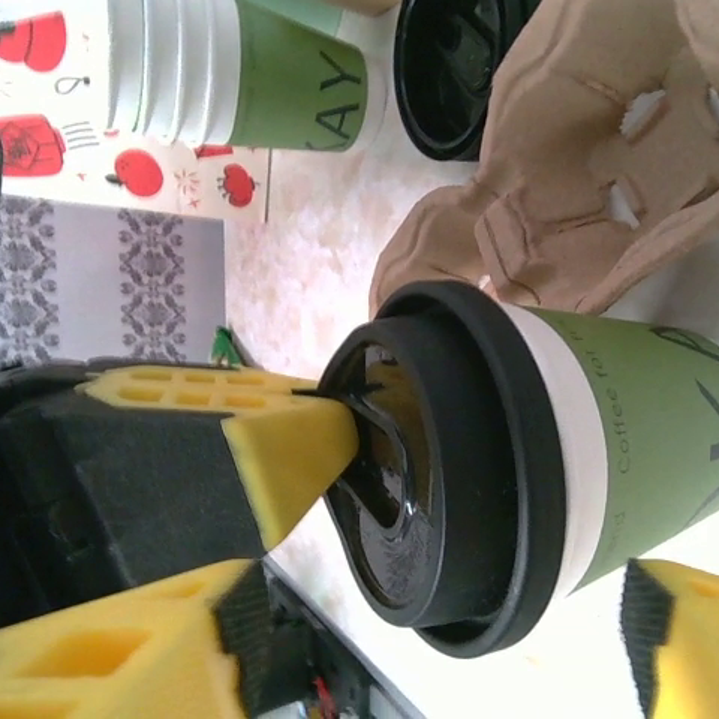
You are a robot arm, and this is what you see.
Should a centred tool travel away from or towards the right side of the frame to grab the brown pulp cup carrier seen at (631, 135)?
towards
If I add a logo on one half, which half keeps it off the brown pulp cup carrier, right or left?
left
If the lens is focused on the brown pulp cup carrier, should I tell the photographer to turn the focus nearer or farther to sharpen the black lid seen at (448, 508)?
nearer
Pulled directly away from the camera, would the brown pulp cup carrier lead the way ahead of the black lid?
yes
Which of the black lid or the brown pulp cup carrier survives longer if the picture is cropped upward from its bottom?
the brown pulp cup carrier
